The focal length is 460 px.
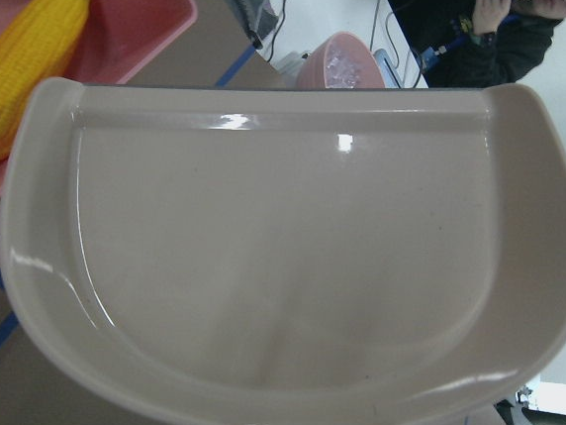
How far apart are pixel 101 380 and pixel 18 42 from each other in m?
0.266

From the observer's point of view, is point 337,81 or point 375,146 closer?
point 375,146

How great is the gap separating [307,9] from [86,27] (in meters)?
0.569

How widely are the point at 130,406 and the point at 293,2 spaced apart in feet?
2.664

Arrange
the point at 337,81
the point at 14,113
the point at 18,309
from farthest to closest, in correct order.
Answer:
the point at 337,81 → the point at 14,113 → the point at 18,309

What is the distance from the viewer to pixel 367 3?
1.067m

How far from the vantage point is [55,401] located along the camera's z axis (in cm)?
34.8

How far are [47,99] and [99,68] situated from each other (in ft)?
0.660

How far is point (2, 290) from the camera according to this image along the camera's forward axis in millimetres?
332

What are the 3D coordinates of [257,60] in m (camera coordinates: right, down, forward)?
(-0.033, -0.195, 0.592)

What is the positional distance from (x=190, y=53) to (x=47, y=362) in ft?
1.113

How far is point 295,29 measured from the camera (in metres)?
0.837

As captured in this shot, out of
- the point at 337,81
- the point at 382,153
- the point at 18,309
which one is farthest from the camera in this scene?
the point at 337,81

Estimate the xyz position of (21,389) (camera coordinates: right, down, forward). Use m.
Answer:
(-0.192, 0.130, 0.331)

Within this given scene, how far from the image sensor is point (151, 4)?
0.385 meters

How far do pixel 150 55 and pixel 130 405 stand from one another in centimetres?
24.8

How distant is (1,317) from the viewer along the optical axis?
1.078ft

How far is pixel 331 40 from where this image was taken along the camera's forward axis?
71.4cm

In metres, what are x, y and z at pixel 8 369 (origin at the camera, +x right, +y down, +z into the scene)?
(-0.199, 0.113, 0.327)

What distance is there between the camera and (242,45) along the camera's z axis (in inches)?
22.61

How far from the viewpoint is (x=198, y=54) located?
1.691 ft

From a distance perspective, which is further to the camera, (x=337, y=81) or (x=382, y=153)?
(x=337, y=81)
